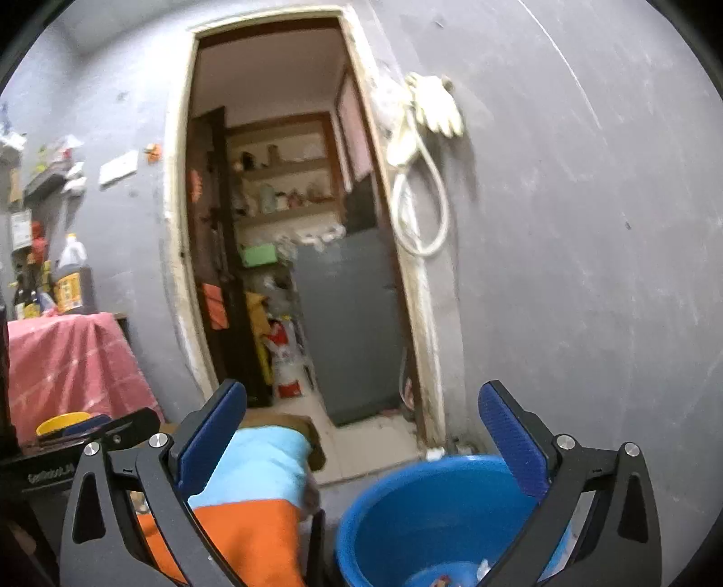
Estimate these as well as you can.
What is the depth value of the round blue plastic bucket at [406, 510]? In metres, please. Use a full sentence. The depth of the round blue plastic bucket at [406, 510] is 0.327 metres.
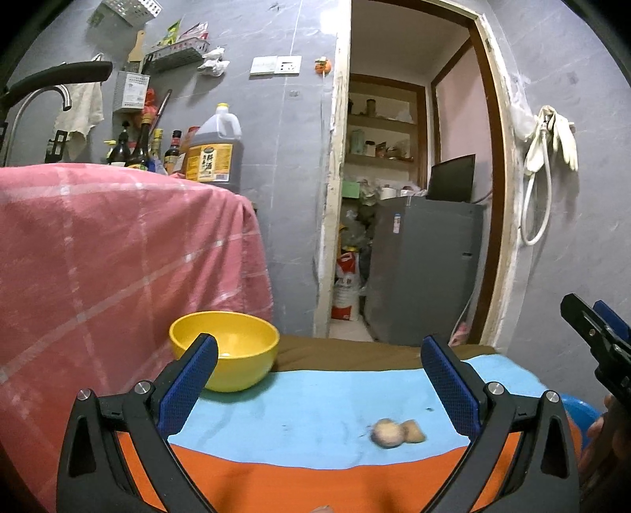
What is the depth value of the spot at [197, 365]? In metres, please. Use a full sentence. The depth of the spot at [197, 365] is 0.085 metres.
